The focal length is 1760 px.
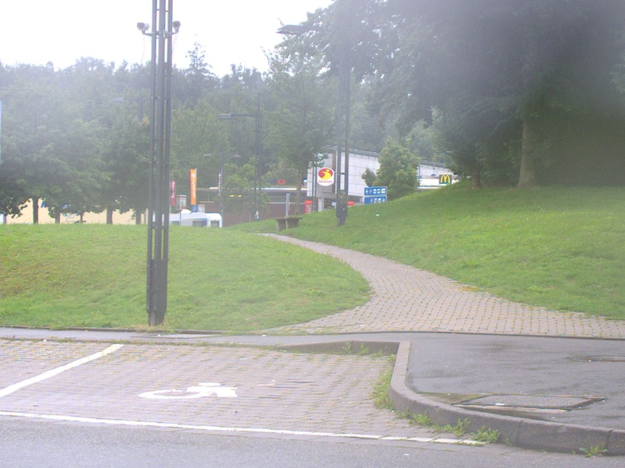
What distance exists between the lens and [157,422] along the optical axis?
13.7 meters

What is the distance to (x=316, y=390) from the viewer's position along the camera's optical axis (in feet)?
52.0

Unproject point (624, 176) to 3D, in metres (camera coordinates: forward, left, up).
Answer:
(49.19, -8.72, 1.60)

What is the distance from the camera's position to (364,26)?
44131 mm

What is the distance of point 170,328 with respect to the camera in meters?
22.9

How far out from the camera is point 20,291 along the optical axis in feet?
91.4

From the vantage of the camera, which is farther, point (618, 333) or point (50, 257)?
point (50, 257)

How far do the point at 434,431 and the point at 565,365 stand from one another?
399 centimetres

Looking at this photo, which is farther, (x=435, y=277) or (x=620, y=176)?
(x=620, y=176)

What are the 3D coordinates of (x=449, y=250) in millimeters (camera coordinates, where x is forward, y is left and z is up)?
(34601, -2703, -327)

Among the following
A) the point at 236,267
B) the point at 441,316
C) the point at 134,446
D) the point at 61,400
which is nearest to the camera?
the point at 134,446

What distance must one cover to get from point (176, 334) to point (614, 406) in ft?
32.9

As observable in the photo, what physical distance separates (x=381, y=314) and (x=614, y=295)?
14.1 feet

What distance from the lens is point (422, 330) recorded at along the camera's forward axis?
2080cm

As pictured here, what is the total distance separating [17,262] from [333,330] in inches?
348

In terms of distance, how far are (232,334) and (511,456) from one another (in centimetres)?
1082

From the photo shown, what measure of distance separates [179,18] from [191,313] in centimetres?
407

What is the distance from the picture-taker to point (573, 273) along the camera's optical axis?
2771 centimetres

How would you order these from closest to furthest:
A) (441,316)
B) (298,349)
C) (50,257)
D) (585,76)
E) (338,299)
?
(298,349) < (441,316) < (338,299) < (50,257) < (585,76)

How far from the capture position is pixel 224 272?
87.8 ft

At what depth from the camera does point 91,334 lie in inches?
876

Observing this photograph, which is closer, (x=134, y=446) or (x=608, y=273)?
(x=134, y=446)

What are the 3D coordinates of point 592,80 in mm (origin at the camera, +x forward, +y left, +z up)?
(47034, -7487, 4069)
